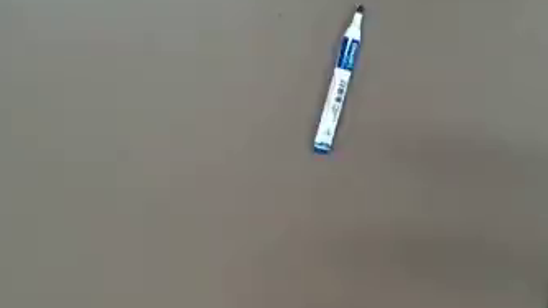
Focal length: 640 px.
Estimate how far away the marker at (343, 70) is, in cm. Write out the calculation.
Physical span ≈ 13.5 cm
Edge pixels: (321, 151), (361, 7)
Span in the image = √((361 − 321)² + (151 − 7)²) = 149 px
Distance from the camera = focal length × physical span / span in the image = 640 × 13.5 / 149 = 58.0 cm
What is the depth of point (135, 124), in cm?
59.1
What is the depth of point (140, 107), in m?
0.589
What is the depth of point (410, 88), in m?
0.595
